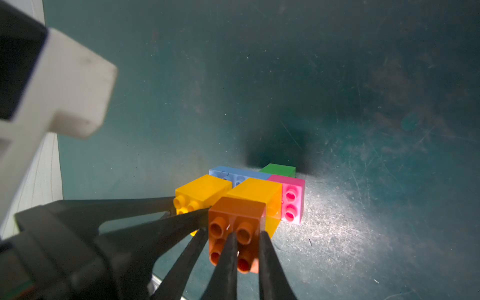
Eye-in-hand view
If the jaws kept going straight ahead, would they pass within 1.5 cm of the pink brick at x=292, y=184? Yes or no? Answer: no
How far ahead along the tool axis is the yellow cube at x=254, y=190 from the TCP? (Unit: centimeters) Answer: About 3.1 cm along the axis.
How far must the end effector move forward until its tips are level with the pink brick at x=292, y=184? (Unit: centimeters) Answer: The pink brick at x=292, y=184: 4.2 cm.
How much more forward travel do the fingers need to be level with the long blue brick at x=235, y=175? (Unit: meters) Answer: That'd be 0.068 m.
